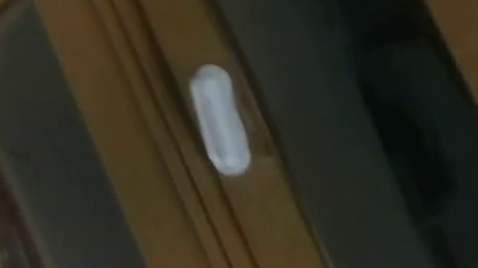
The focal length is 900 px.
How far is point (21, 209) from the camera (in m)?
0.387
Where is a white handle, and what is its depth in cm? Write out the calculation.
Location: (212, 87)
Edges: (204, 65), (235, 174)
Apparent size = √((235 − 204)² + (174 − 65)²) = 113 px
Actual size ≈ 4.2 cm
Distance = focal length × actual size ÷ apparent size = 900 × 4.2 ÷ 113 = 33.5 cm
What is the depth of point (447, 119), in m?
0.283
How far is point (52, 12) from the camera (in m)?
0.368
